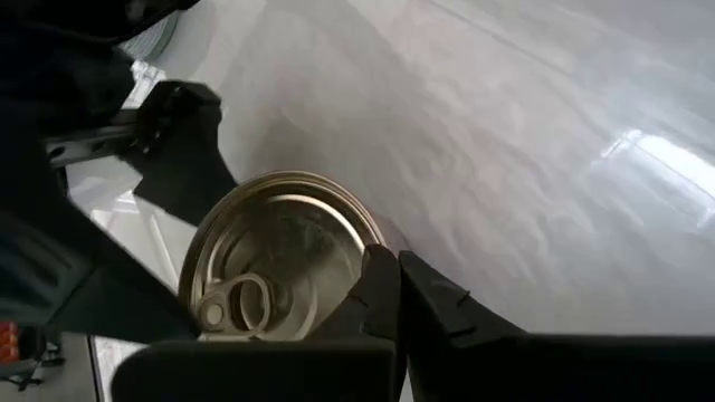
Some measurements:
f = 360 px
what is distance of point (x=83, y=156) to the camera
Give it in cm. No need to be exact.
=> Maybe 15 centimetres.
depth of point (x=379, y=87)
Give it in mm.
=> 170 millimetres, roughly.
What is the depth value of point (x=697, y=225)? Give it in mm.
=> The depth is 99 millimetres.
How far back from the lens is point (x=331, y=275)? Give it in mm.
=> Maybe 118 millimetres.
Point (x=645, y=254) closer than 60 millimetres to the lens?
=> No.
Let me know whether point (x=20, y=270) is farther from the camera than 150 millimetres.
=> No.
